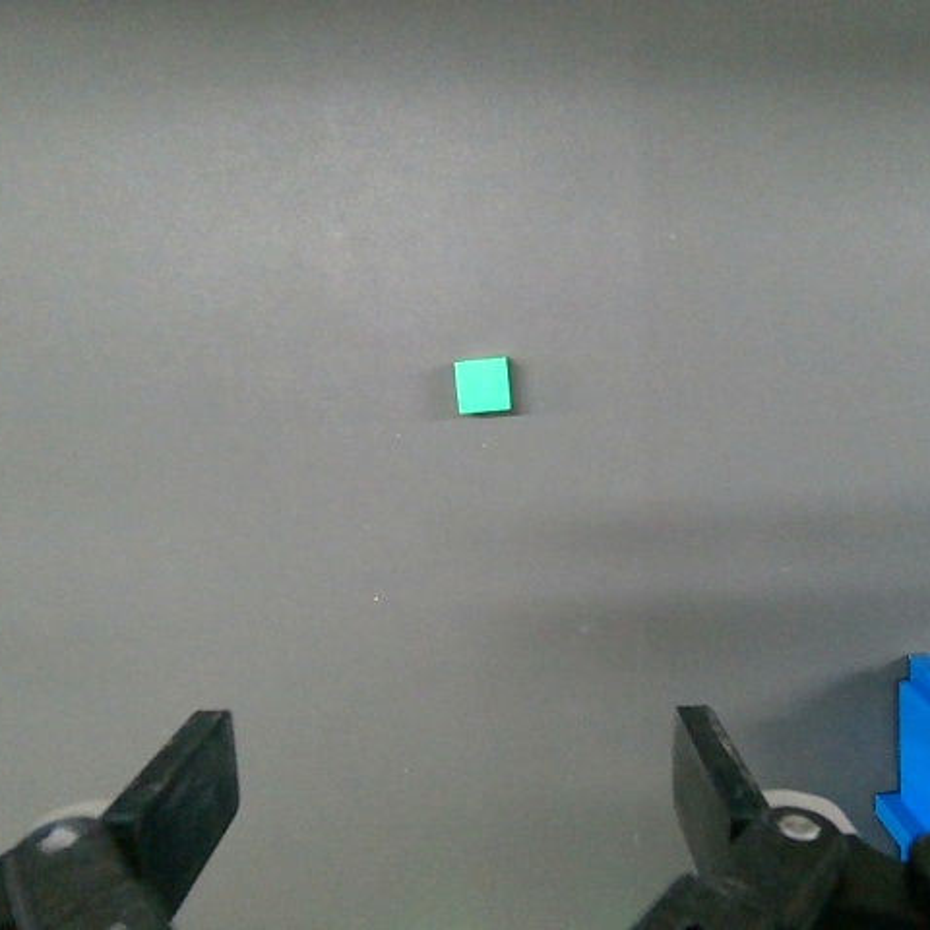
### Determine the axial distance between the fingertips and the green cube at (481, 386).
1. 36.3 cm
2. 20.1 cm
1

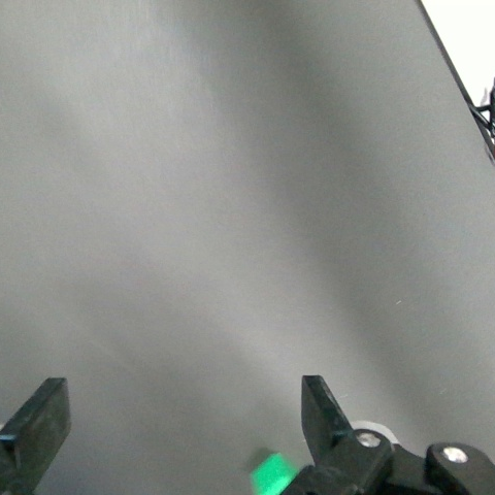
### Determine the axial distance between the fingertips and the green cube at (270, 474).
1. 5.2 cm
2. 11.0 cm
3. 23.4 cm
3

